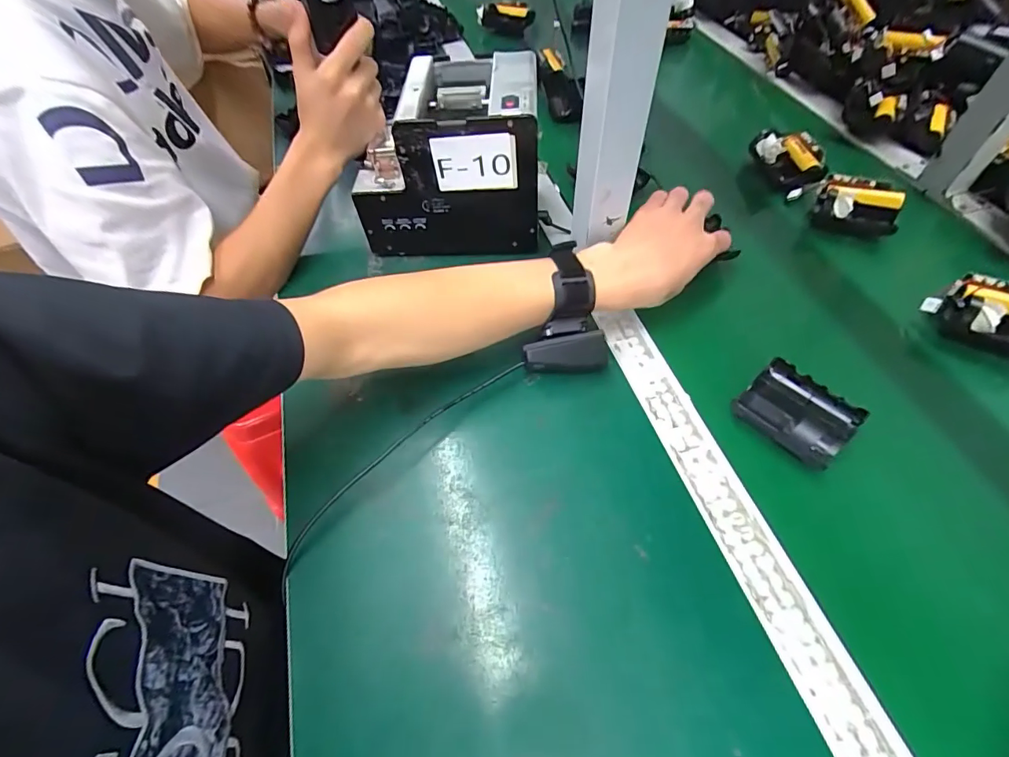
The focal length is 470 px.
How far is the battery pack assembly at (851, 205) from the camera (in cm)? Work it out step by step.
Edge pixels: (814, 197), (900, 213)
Physical span ≈ 9.5 cm
Apparent span = √((900 − 814)² + (213 − 197)²) = 87 px
Distance = focal length × physical span ÷ apparent span = 470 × 9.5 ÷ 87 = 51.3 cm
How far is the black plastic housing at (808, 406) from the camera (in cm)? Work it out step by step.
Edge pixels: (753, 380), (846, 445)
Physical span ≈ 9.1 cm
Apparent span = √((846 − 753)² + (445 − 380)²) = 113 px
Distance = focal length × physical span ÷ apparent span = 470 × 9.1 ÷ 113 = 37.8 cm
